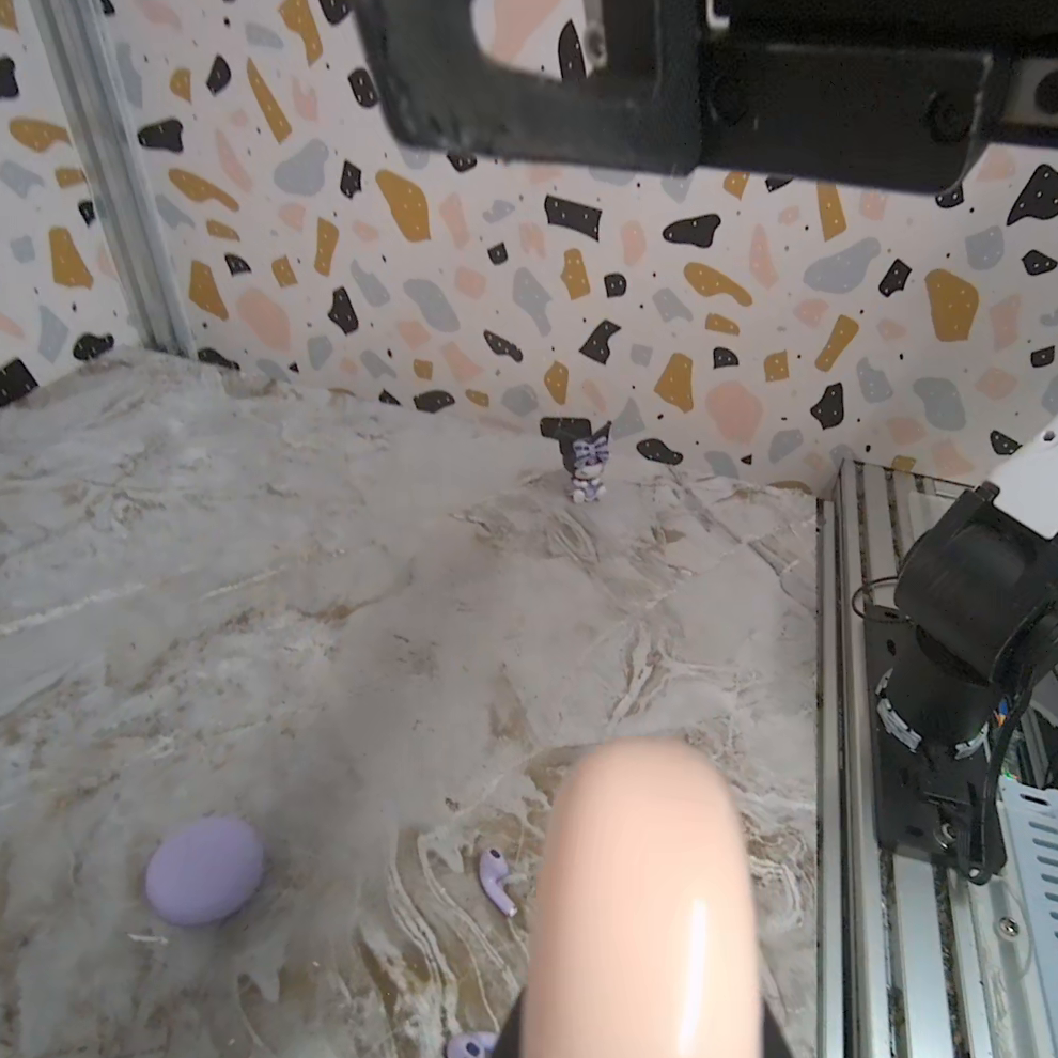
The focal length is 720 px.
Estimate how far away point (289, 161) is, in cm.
66.3
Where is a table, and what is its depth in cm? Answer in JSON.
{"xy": [66, 628], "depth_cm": 45.3}
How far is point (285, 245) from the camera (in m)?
0.709
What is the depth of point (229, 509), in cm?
55.6
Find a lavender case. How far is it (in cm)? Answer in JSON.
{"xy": [205, 869], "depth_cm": 33.7}
